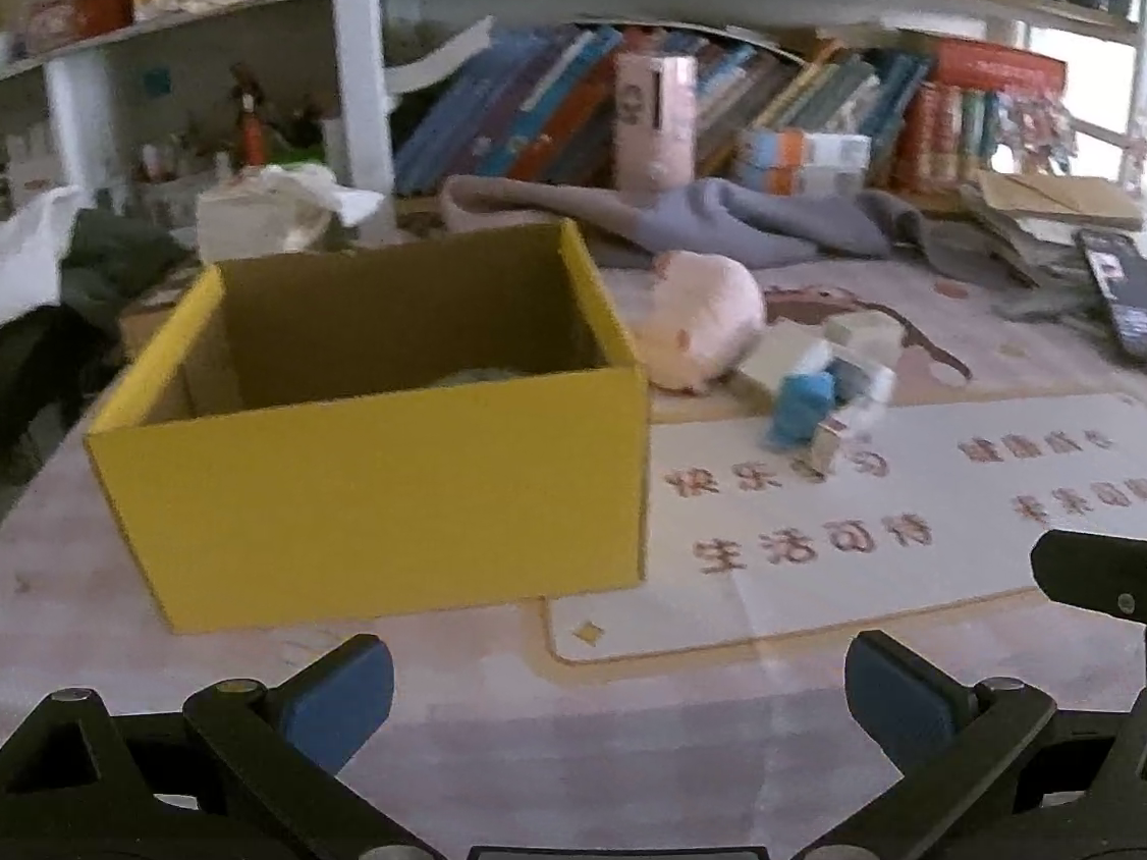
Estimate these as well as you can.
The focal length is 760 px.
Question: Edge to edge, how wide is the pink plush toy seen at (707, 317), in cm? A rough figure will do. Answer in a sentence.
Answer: Width-wise, the pink plush toy seen at (707, 317) comes in at 8 centimeters.

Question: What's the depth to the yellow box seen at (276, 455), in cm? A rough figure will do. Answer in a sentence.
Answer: The distance between the lens and the yellow box seen at (276, 455) is 29 centimeters.

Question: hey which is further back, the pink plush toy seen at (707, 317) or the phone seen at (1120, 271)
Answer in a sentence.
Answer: Of the pink plush toy seen at (707, 317) and the phone seen at (1120, 271), the camera is farther from the phone.

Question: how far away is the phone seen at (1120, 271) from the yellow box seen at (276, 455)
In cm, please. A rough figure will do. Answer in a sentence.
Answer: The distance of the yellow box seen at (276, 455) from the phone seen at (1120, 271) is about 75 centimeters.

